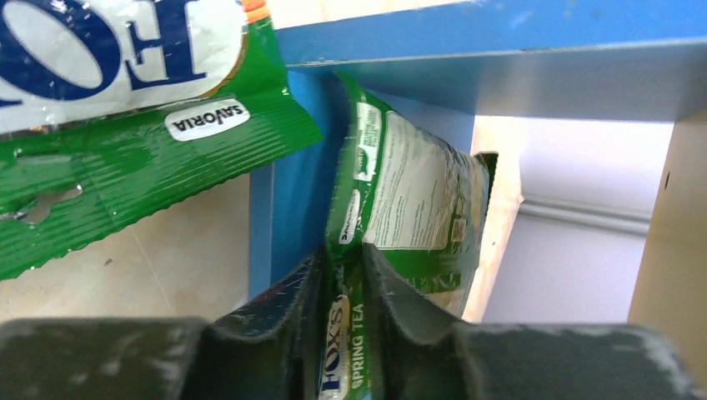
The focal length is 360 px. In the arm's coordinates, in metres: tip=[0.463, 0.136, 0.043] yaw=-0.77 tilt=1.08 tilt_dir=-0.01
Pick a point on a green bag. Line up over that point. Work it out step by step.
Green bag: at (109, 154)
Where the gripper would land: (344, 252)
Offset right in the image ≈ -0.077 m
Offset up in the image ≈ 0.045 m
Image right, in the arm's axes = (cos(yaw), sin(yaw)) = (cos(-0.77), sin(-0.77)) = (0.718, -0.696)
Image up, in the arm's axes = (-sin(yaw), cos(yaw)) = (0.696, 0.718)
Move = offset right * image right + offset up * image up = -0.077 * (0.718, -0.696) + 0.045 * (0.696, 0.718) = (-0.024, 0.086) m
Goal = tip + move = (0.463, 0.136) + (-0.024, 0.086) = (0.439, 0.222) m
Distance to move = sqrt((-0.024)^2 + 0.086^2) = 0.089 m
Already lined up (within 0.02 m)? 0.089 >= 0.02, so no
